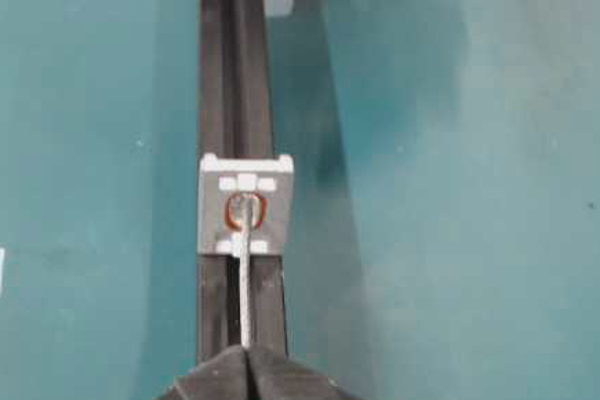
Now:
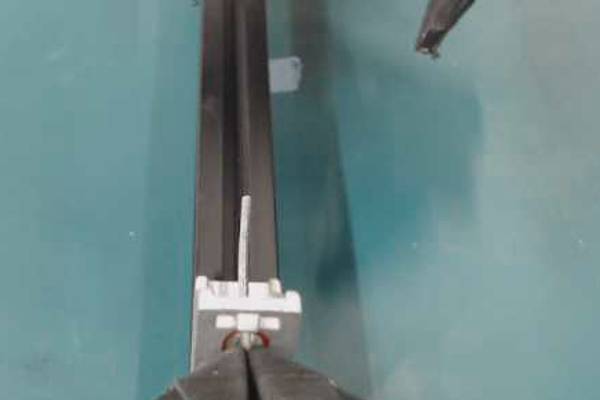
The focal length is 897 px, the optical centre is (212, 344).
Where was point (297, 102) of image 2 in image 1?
[290, 22]
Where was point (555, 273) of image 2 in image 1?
[529, 167]
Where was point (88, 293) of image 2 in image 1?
[102, 192]
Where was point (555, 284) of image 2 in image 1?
[529, 176]
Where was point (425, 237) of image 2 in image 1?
[410, 137]
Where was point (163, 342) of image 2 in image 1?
[171, 234]
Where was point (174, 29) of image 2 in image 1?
out of view
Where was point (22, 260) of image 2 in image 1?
[40, 164]
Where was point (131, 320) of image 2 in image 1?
[142, 216]
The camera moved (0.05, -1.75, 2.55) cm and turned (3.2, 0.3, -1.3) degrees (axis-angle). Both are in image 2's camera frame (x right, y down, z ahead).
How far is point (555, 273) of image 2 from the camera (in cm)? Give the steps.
Match in image 1: (529, 167)
Lens distortion: small
Without the rotation = (529, 167) rotated by (-3.2, -0.3, 1.3) degrees = (524, 226)
Parallax in y = 226 − 273 = -47 px
Pixels from centre = 226 − 344 = -118 px
Depth = (focal length × move down − pixels from centre × move ahead) / parallax = (897 × (-1.75) − (-118) × 2.55) / (-47) = (-1569.75 − (-300.9)) / (-47) = -1268.85 / (-47) = 27.0 cm
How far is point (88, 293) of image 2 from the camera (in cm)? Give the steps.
Match in image 1: (102, 192)
Lens distortion: small
Without the rotation = (102, 192) rotated by (-3.2, -0.3, 1.3) degrees = (101, 241)
Parallax in y = 241 − 293 = -52 px
Pixels from centre = 241 − 344 = -103 px
Depth = (focal length × move down − pixels from centre × move ahead) / parallax = (897 × (-1.75) − (-103) × 2.55) / (-52) = (-1569.75 − (-262.65)) / (-52) = -1307.1 / (-52) = 25.1 cm
